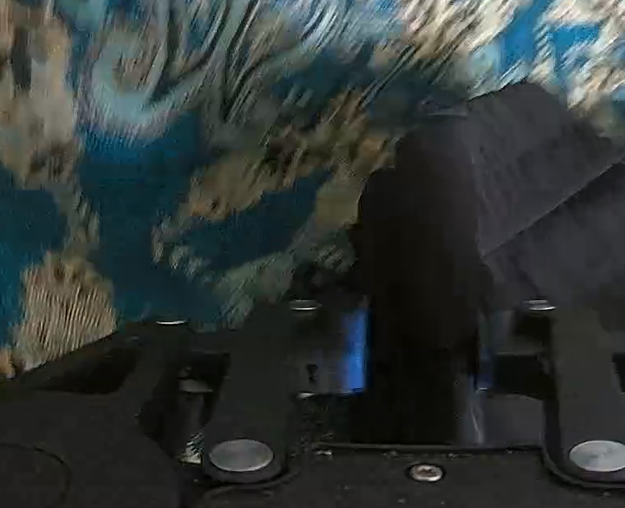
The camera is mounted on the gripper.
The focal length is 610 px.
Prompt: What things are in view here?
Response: In view are a black gripper with silver fasteners, a dark cloth-like item, and a blue and tan patterned surface.

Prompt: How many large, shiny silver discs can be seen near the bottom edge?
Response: There are two large silver discs.

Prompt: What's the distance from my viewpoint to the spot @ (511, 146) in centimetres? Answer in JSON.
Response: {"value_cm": 18.3}

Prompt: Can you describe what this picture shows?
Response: A black mechanical gripper is at a dark, folded, cloth-like item lying on a blue and tan patterned surface.

